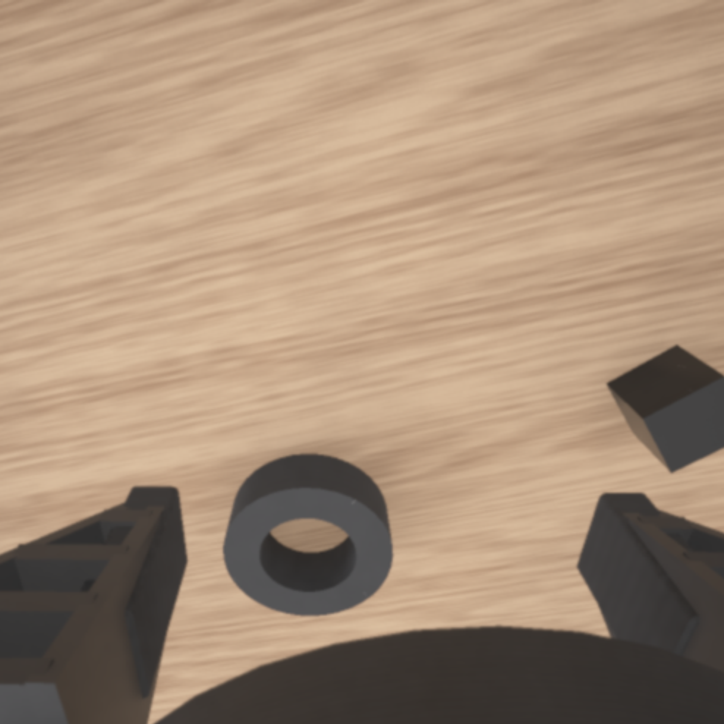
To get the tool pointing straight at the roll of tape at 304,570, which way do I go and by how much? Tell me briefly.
Just 18 millimeters left and 77 millimeters down.
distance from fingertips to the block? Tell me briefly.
99 millimeters from the fingertips.
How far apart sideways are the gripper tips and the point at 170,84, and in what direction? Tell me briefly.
Close to 48 millimeters left.
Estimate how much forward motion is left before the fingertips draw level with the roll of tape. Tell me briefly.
About 65 millimeters along the axis.
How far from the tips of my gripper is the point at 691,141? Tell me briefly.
About 126 millimeters from the point at 691,141.
